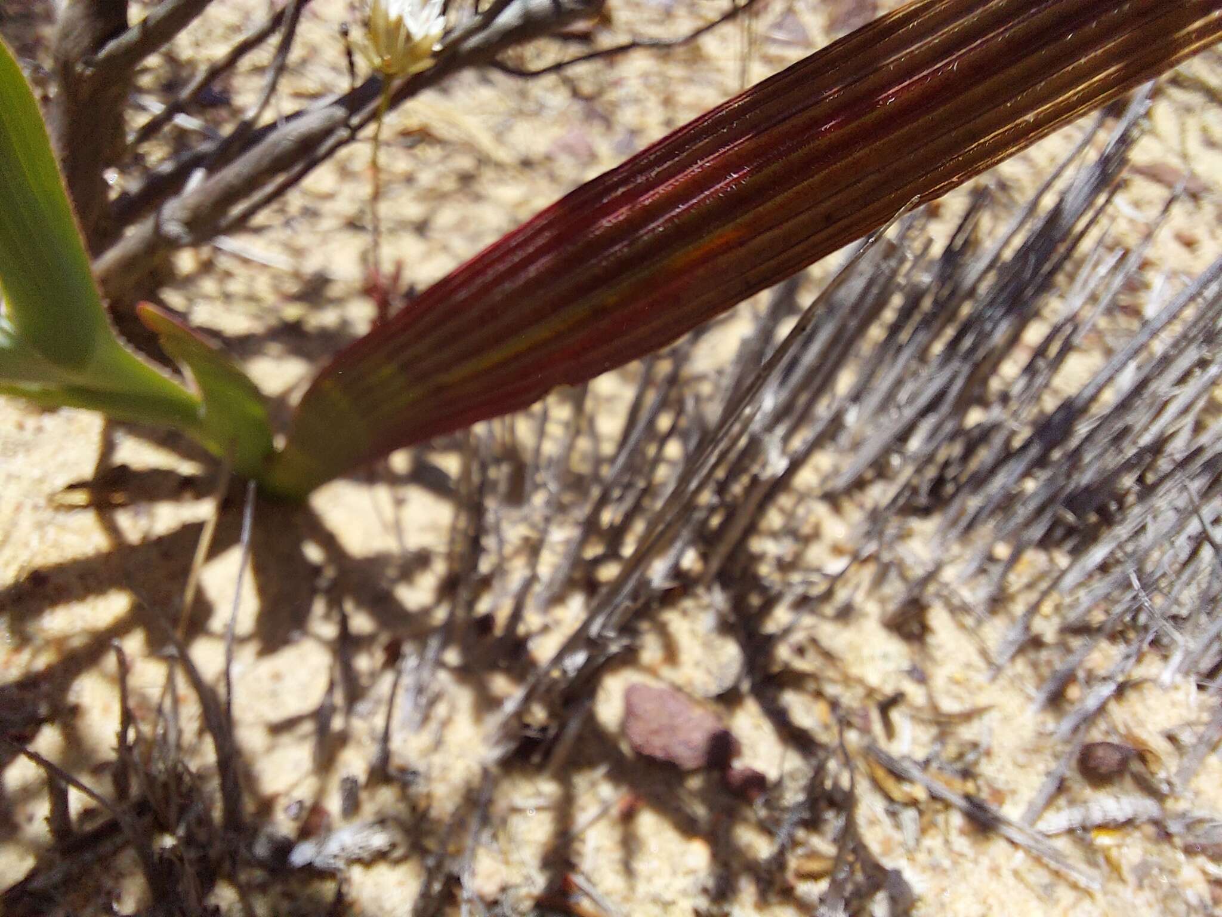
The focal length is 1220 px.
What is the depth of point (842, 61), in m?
0.097
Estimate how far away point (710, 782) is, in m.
0.146
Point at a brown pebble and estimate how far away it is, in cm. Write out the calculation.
Position in the image: (675, 729)
Endpoints: (625, 703), (733, 756)
Size in pixels = √((733 - 625)² + (756 - 703)²) = 120 px
Actual size ≈ 1.4 cm
Depth = focal length · actual size / size in pixels = 1220 · 1.4 / 120 = 14.2 cm
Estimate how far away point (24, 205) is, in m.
0.112
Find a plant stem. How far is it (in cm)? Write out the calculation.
Position in the image: (376, 185)
Endpoints: (379, 317), (384, 77)
Size in pixels = √((384 - 379)² + (317 - 77)²) = 240 px
Actual size ≈ 2.7 cm
Depth = focal length · actual size / size in pixels = 1220 · 2.7 / 240 = 13.7 cm
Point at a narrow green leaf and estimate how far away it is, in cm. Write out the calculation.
Position in the image: (218, 393)
Endpoints: (145, 302), (263, 462)
Size in pixels = √((263 - 145)² + (462 - 302)²) = 199 px
Actual size ≈ 2.2 cm
Depth = focal length · actual size / size in pixels = 1220 · 2.2 / 199 = 13.5 cm
